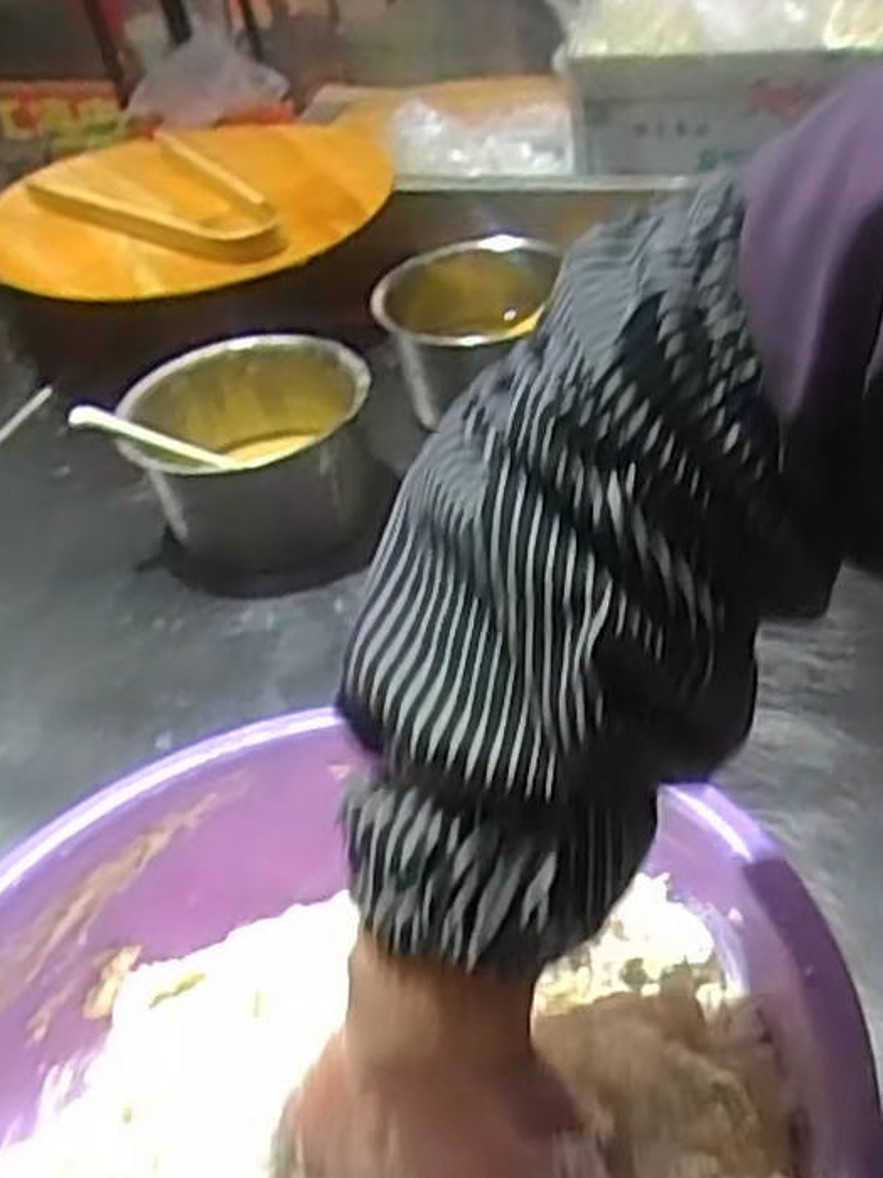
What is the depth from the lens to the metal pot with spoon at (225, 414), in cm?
89.3
